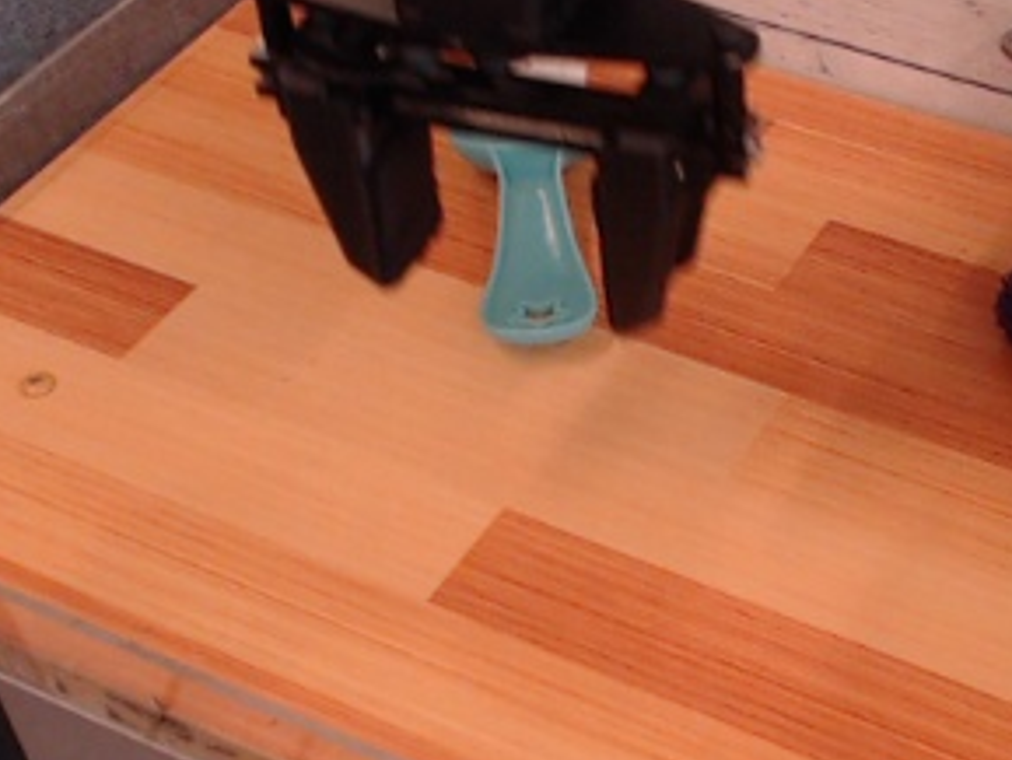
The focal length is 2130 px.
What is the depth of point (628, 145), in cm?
38.3
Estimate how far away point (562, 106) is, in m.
0.394
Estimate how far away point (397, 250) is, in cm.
43.4
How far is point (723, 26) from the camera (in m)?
0.380
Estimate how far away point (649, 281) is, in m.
0.406
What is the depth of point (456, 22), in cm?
37.9
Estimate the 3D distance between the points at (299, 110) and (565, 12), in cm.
5.7
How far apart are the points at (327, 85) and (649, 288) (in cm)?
7.1
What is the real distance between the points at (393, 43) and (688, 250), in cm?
7.0
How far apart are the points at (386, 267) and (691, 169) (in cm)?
7.5
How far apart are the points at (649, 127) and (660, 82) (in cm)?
1.0
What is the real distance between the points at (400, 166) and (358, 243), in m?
0.018
